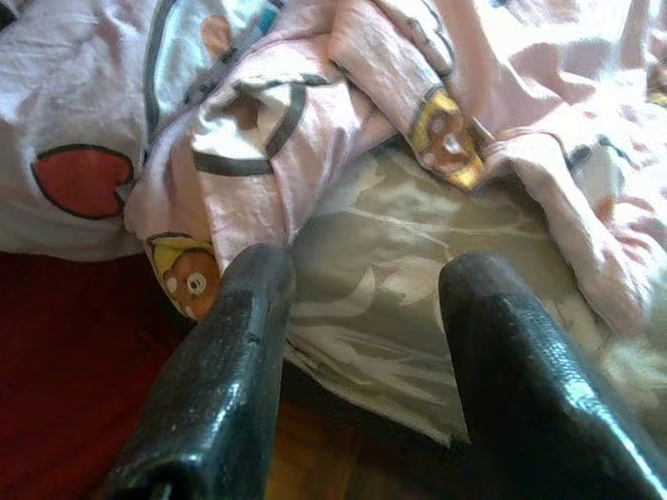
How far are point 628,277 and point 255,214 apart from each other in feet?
0.742

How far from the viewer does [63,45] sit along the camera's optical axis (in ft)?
0.902

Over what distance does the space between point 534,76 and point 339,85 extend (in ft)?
0.482

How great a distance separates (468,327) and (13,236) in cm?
33.2

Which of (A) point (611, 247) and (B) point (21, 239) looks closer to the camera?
(A) point (611, 247)

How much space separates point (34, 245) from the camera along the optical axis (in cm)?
30.9

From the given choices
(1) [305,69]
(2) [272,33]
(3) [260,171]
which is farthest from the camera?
(2) [272,33]

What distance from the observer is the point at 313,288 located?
0.310 m

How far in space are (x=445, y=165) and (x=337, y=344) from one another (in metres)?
0.168

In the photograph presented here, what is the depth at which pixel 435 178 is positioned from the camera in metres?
0.300

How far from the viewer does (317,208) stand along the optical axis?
295 mm

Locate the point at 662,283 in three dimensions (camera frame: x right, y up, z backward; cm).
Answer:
(21.1, -2.0, -26.9)

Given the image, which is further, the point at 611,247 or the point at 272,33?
the point at 272,33

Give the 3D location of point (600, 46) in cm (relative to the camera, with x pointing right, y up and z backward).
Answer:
(20.4, 15.8, -31.8)

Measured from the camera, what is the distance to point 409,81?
28.4 centimetres

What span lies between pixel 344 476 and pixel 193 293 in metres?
0.447

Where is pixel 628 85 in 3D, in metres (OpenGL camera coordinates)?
(0.239, 0.135, -0.337)

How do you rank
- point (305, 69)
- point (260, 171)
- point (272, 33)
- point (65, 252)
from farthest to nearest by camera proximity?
point (65, 252) → point (272, 33) → point (305, 69) → point (260, 171)

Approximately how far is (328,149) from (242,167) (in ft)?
0.173

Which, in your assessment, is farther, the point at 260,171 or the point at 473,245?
the point at 473,245

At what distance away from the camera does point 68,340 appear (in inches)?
16.25

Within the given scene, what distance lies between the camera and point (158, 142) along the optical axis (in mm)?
295

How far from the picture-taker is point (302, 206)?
0.259 metres
